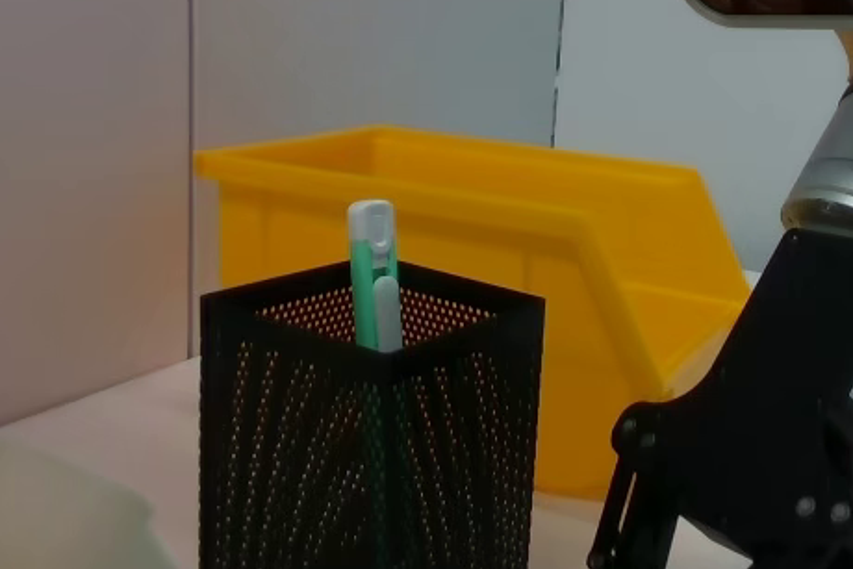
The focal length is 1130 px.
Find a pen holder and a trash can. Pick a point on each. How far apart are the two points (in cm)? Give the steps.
Pen holder: pixel (364, 469), depth ≈ 29.7 cm
Trash can: pixel (544, 265), depth ≈ 43.1 cm
Offset in the image plane ≈ 6.5 cm
Depth offset = 43.1 - 29.7 = 13.4 cm
Distance = √(offset in the image plane² + depth offset²) = √(6.5² + 13.4²) = 14.9 cm
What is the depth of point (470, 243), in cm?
44.2
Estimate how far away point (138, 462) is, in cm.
46.5
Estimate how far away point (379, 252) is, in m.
0.36
